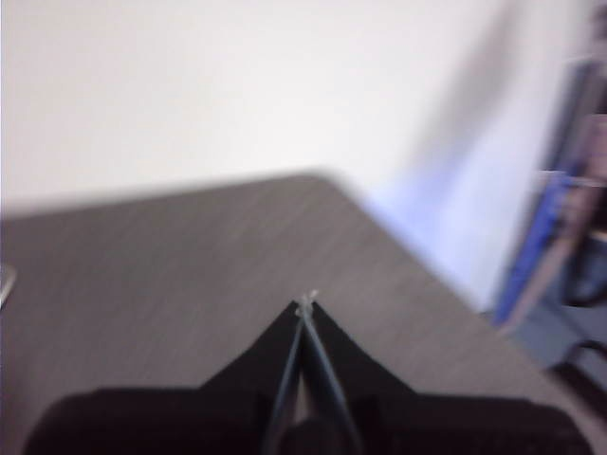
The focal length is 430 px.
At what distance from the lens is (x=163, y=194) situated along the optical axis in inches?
27.94

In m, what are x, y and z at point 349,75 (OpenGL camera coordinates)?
(0.066, 0.257, -0.729)

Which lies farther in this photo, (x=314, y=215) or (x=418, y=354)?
(x=314, y=215)

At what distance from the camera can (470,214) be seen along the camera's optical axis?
3.558ft

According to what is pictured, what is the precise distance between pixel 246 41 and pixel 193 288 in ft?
1.195

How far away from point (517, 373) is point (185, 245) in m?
0.444

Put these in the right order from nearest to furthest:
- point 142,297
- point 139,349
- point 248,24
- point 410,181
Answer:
1. point 139,349
2. point 142,297
3. point 248,24
4. point 410,181

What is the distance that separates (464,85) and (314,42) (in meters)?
0.353

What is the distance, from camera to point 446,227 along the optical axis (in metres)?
1.068

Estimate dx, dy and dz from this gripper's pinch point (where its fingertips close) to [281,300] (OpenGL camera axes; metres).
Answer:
(-0.037, -0.067, -0.396)

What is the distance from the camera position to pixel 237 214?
0.680 metres

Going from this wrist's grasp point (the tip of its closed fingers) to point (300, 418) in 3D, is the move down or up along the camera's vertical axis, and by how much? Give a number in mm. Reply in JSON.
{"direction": "down", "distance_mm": 151}

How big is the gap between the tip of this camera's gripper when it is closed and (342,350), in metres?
0.037

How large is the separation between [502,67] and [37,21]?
0.810 metres

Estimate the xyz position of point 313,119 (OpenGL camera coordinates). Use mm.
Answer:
(5, 185, -746)

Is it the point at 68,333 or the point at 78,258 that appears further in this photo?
the point at 78,258

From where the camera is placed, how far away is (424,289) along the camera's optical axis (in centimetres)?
57.0

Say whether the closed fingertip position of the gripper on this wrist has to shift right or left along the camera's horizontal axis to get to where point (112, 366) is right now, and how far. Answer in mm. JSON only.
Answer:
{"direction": "left", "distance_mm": 199}

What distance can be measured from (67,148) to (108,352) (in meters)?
0.318

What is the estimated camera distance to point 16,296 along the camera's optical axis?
1.627ft

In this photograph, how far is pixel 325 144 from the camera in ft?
2.576

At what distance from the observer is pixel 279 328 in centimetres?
10.8

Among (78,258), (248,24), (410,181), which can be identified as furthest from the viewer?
(410,181)

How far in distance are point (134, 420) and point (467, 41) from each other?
0.894 m

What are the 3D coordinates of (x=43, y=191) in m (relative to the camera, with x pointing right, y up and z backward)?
(-0.388, 0.051, -0.624)

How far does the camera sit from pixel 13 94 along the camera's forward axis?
540mm

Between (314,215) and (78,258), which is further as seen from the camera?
(314,215)
